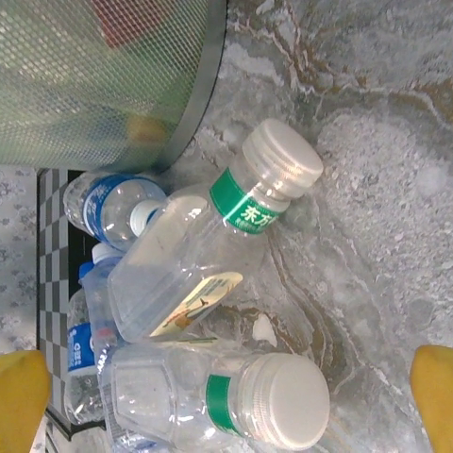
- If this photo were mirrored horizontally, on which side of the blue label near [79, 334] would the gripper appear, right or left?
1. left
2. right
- 1.
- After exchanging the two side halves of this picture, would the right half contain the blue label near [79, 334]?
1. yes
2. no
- 1.
